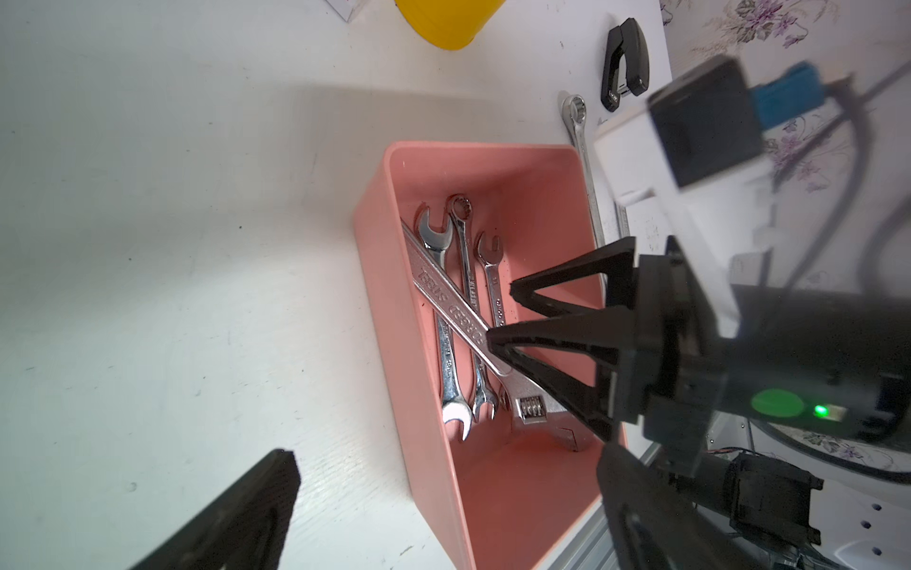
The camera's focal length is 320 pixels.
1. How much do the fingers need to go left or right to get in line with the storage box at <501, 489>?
Estimate: 1.5 inches to the right.
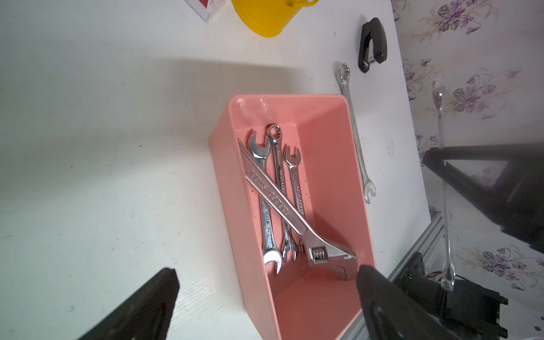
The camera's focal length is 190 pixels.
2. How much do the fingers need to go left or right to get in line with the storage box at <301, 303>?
Estimate: 1.5 inches to the right.
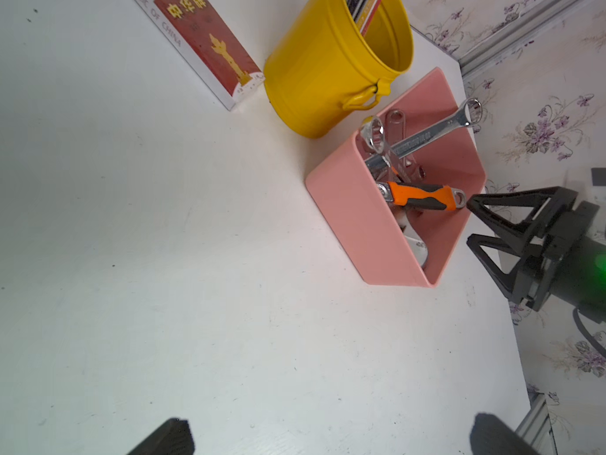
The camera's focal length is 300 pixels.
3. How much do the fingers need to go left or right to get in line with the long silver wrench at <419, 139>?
Estimate: 4.2 inches to the right.
